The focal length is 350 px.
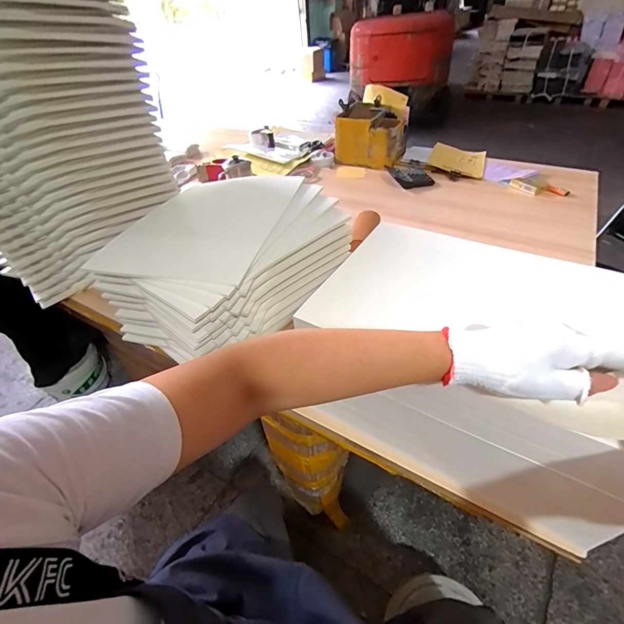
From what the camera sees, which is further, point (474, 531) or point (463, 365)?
point (474, 531)

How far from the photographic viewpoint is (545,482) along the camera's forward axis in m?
0.358

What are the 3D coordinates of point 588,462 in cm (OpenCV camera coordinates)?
(24.8, 13.5, 31.6)

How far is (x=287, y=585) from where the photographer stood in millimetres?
554

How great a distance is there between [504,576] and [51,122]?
1612 millimetres

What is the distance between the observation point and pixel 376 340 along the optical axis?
31.8 centimetres

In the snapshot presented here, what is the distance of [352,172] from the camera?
1.238 m

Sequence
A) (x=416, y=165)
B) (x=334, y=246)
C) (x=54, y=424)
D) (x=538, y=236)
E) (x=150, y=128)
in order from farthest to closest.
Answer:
(x=416, y=165) → (x=538, y=236) → (x=150, y=128) → (x=334, y=246) → (x=54, y=424)

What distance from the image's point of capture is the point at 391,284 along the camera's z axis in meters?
0.503

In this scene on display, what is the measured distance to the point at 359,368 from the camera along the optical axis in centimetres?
31.9

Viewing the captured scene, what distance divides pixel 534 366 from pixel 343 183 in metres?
1.017

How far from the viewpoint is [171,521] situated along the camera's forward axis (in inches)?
48.27

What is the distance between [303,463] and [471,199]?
877 mm

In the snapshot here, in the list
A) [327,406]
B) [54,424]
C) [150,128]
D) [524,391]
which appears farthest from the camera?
[150,128]

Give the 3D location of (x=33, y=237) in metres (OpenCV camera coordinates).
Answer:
(-0.560, -0.150, 0.705)

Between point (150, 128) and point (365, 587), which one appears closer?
point (150, 128)

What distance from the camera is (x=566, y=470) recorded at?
0.333m

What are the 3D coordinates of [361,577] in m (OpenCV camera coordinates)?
(0.149, 0.808, 1.069)

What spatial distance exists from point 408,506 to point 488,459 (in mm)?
934

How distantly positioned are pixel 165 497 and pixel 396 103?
5.557 ft

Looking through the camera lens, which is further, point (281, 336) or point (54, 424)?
point (281, 336)

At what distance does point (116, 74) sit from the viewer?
0.686 metres

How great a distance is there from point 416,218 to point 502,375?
811 millimetres
